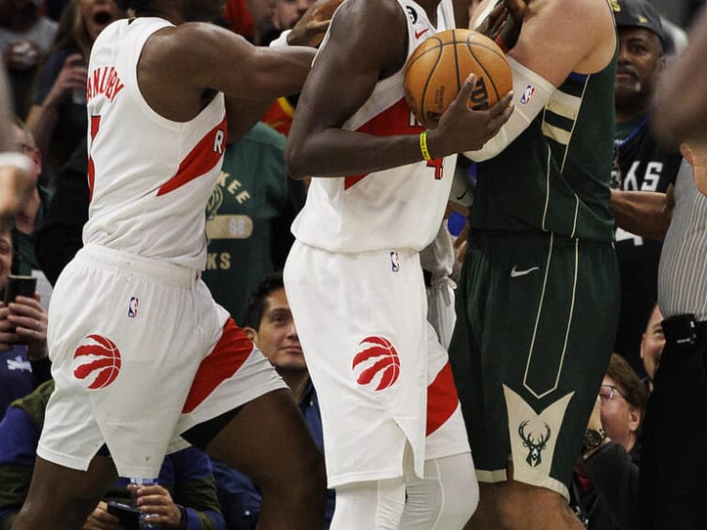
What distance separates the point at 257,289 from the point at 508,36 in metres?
3.86

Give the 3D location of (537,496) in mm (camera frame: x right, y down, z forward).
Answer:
(568, 714, 11955)

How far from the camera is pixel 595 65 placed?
479 inches

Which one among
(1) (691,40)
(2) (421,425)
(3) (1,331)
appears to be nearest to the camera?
(1) (691,40)

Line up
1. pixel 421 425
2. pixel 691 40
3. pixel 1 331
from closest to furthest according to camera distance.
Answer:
pixel 691 40 < pixel 421 425 < pixel 1 331

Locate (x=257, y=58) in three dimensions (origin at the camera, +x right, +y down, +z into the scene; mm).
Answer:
(-299, -646, 12126)

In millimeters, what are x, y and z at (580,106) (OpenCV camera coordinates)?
(715, -501, 12237)

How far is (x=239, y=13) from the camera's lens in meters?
20.2

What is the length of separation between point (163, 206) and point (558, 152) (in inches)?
49.8

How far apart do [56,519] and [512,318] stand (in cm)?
157

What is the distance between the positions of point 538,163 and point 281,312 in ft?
11.7

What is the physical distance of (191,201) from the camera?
40.8ft

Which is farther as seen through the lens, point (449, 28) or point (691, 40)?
point (449, 28)

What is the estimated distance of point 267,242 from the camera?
1678cm

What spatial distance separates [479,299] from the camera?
40.5 feet

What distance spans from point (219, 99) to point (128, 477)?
4.22 ft

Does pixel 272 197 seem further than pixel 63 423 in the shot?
Yes

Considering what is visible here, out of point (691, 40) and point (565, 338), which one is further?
point (565, 338)

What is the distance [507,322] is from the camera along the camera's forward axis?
12.2m

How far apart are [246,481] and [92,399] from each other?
3.87m

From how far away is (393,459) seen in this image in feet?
37.2

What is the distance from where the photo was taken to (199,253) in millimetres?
12586

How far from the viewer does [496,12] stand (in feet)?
41.4
